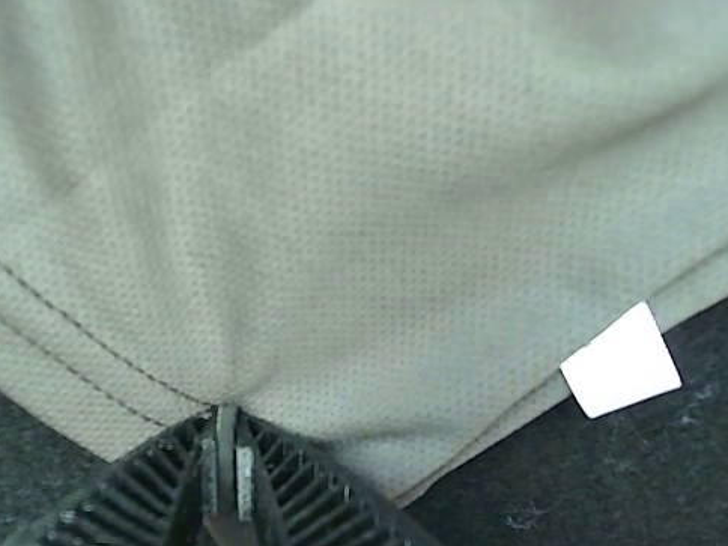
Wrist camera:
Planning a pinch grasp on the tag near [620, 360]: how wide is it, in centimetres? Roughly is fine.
2 centimetres.
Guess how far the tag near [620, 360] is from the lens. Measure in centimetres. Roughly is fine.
14 centimetres.
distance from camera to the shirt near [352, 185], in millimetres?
134 millimetres.
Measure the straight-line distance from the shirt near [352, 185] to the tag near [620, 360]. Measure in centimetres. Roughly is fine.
7 centimetres.
